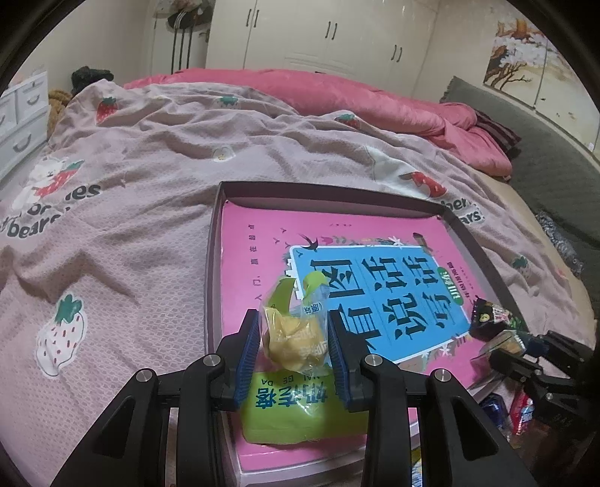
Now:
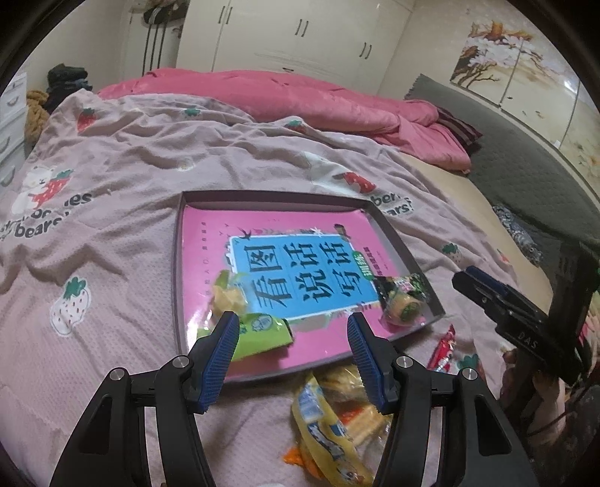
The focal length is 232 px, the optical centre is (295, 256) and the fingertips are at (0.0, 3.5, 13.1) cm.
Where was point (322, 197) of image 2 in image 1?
[396, 198]
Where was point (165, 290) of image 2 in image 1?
[195, 326]
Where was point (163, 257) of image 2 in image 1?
[191, 274]
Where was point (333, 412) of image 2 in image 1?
out of view
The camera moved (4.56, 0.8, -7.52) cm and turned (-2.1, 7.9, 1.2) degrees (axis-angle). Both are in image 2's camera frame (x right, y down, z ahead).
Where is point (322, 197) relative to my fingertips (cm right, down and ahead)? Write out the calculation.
In image 1: (396, 198)
Lens distortion: too large to triangulate
Depth by eye ~ 34.4 cm
Right of the camera ~ 4.1 cm
Down from the camera ~ -9.0 cm
From the fingertips = (right, down, depth) - fingertips = (4.1, -9.0, 34.4) - (0.0, 3.5, 13.1) = (4.1, -12.5, 21.3) cm
If I closed now, would that point be between the fingertips? no
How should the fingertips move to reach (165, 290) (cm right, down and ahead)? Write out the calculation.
In image 1: (195, 326)
Lens distortion: large, but it has little effect on this depth
Corrected for the turn = (195, 326) rotated by (2.1, -7.9, -1.2) degrees = (157, 324)
Parallax in y = 324 - 290 = 34 px
Pixels from centre = 324 - 256 = 68 px
Depth = (focal length * move down - pixels from centre * move ahead) / parallax = (232 * 0.8 - 68 * (-7.52)) / 34 = (185.6 - (-511.36)) / 34 = 696.96 / 34 = 20.5 cm
Right of the camera ~ -13.0 cm
Down from the camera ~ 3.4 cm
From the fingertips = (right, down, depth) - fingertips = (-13.0, 3.4, 20.5) - (0.0, 3.5, 13.1) = (-13.0, -0.1, 7.4) cm
If I closed now, would that point be between the fingertips? no
